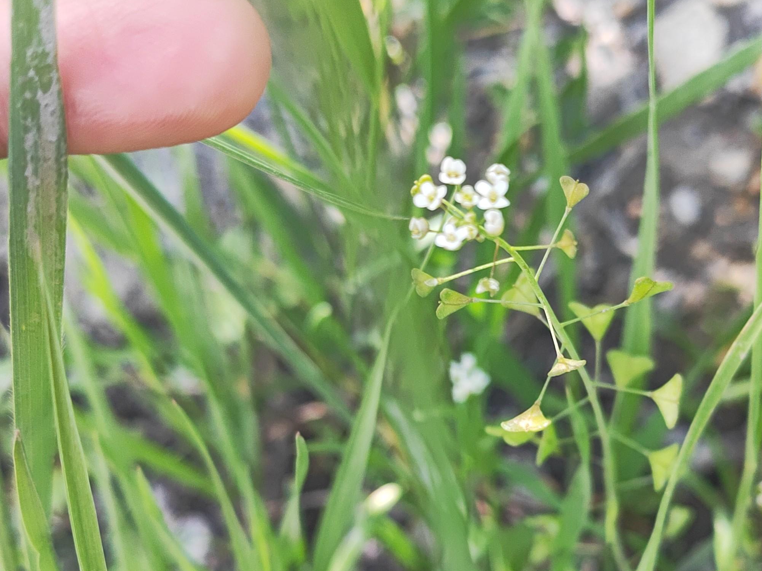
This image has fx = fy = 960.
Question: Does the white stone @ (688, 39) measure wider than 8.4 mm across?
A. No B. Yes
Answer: B. Yes

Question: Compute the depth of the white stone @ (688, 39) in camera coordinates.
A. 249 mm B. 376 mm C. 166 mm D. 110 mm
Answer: A. 249 mm

